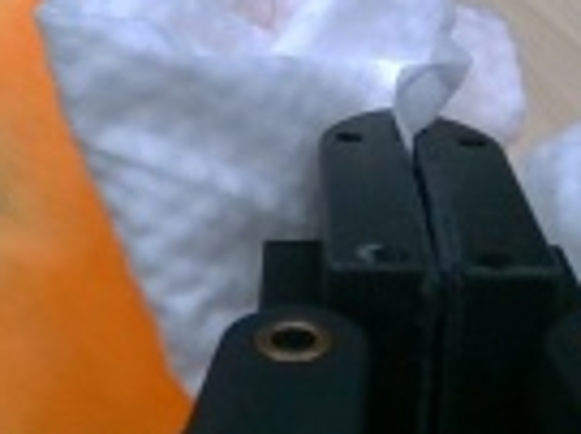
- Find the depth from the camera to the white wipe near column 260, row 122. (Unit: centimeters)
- Looks like 10.3 cm.
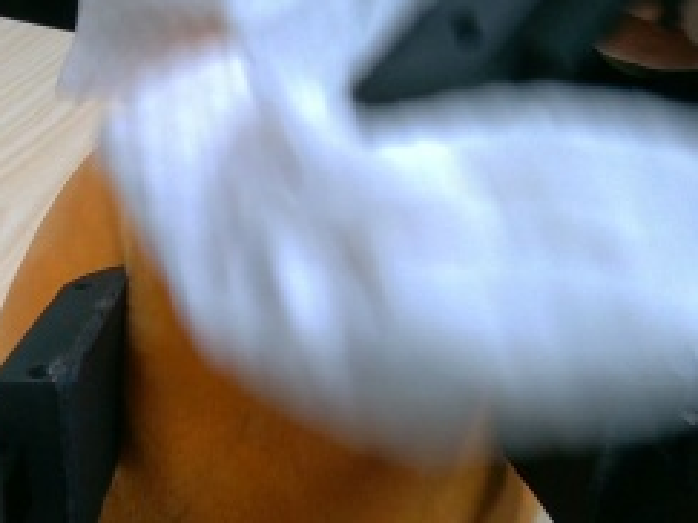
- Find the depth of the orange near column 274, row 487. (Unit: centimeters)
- Looks like 8.1 cm.
